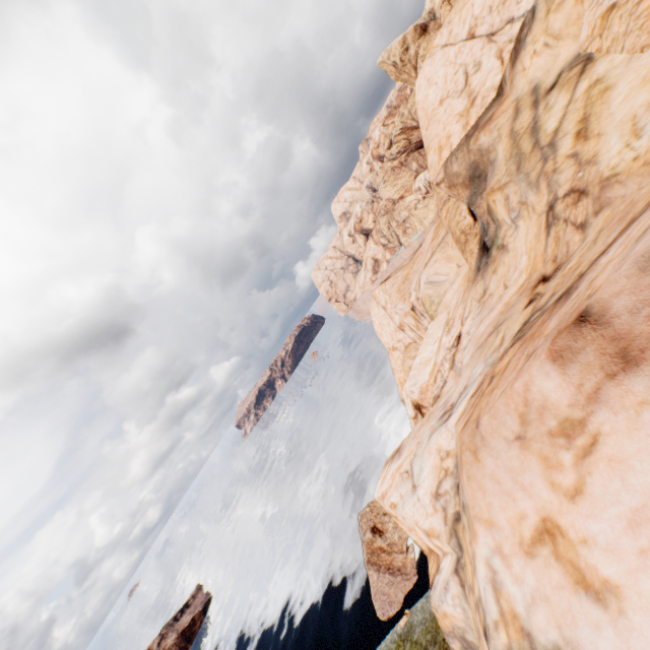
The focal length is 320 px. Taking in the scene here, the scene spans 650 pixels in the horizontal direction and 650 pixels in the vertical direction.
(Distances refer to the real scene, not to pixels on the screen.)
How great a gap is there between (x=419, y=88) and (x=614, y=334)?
91.3 ft

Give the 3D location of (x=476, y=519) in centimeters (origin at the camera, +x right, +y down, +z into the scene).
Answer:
(183, 234, 392)

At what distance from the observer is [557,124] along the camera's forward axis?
30.6 feet

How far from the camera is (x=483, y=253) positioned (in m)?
13.9

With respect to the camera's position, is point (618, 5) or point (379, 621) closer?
point (618, 5)

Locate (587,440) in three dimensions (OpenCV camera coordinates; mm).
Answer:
(2373, 1042, 2938)

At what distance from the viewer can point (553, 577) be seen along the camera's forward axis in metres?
2.90

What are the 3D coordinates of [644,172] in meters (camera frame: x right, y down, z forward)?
(5.72, -2.74, 5.82)

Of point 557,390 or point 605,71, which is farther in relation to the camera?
point 605,71

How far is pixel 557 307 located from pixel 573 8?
11076mm

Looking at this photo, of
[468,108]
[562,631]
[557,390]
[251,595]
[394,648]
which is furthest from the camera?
[251,595]

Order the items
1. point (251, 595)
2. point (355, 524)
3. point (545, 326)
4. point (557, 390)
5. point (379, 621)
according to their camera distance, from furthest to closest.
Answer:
point (251, 595)
point (355, 524)
point (379, 621)
point (545, 326)
point (557, 390)

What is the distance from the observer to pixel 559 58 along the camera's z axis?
10570 mm

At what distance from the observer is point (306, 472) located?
261 ft

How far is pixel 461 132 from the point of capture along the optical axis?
2086cm

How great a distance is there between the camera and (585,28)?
30.2 feet

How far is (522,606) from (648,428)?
6.94 ft

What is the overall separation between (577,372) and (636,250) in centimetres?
129

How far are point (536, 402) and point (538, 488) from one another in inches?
33.7

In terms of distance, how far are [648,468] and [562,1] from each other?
1365 cm

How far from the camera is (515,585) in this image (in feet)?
10.7

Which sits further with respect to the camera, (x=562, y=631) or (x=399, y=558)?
(x=399, y=558)

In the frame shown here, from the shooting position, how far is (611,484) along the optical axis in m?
2.62
